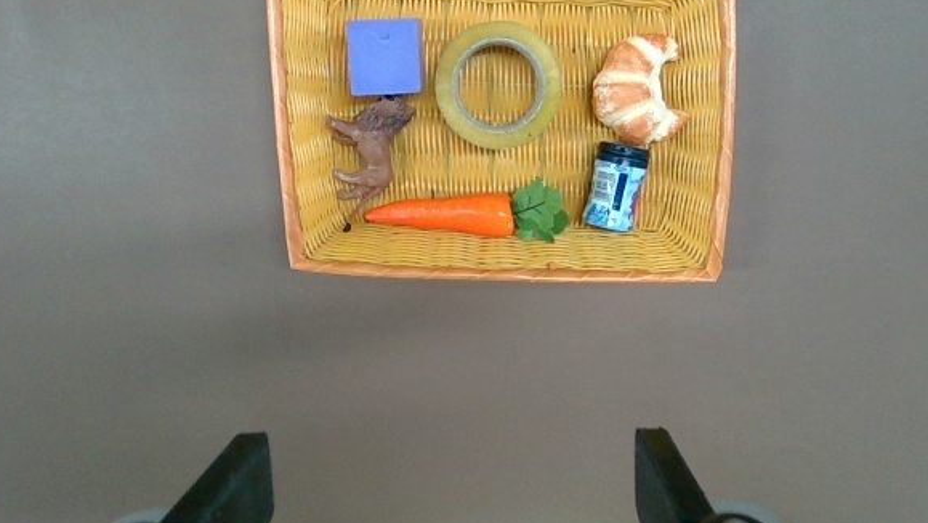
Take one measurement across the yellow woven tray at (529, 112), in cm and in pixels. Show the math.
Real size ≈ 39.0 cm
Edges: (274, 107), (733, 116)
Size in the image = sqrt((733 - 274)^2 + (116 - 107)^2) = 459 px
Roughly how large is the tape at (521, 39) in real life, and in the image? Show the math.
Real size ≈ 11.0 cm
Edges: (498, 21), (498, 148)
Size in the image = 148 - 21 = 127 px
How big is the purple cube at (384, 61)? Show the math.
Real size ≈ 6.0 cm
Edges: (383, 20), (386, 94)
Size in the image = sqrt((386 - 383)^2 + (94 - 20)^2) = 74 px
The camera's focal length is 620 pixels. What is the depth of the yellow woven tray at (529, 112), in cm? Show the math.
Depth = focal length * real size / size in the image = 620 * 39.0 / 459 = 52.7 cm
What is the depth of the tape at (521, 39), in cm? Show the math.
Depth = focal length * real size / size in the image = 620 * 11.0 / 127 = 53.7 cm
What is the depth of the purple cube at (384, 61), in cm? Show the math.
Depth = focal length * real size / size in the image = 620 * 6.0 / 74 = 50.3 cm
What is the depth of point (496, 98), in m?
0.589
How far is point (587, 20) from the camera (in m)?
0.576
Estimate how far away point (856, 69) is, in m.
0.584
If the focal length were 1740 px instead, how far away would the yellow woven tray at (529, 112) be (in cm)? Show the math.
Depth = focal length * real size / size in the image = 1740 * 39.0 / 459 = 147.8 cm
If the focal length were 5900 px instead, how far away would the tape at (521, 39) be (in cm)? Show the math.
Depth = focal length * real size / size in the image = 5900 * 11.0 / 127 = 511.0 cm
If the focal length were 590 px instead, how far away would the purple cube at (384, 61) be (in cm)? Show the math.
Depth = focal length * real size / size in the image = 590 * 6.0 / 74 = 47.8 cm
